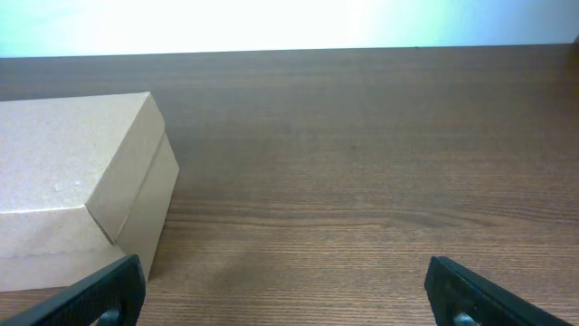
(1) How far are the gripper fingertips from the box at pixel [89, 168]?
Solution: About 0.166 m
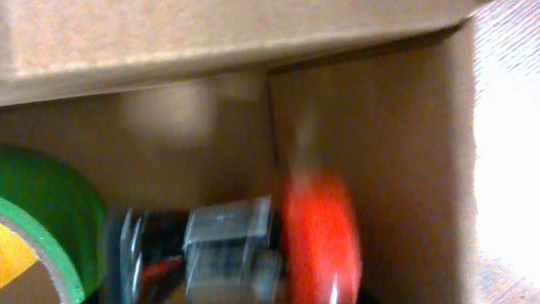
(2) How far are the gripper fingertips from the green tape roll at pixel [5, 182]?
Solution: About 0.071 m
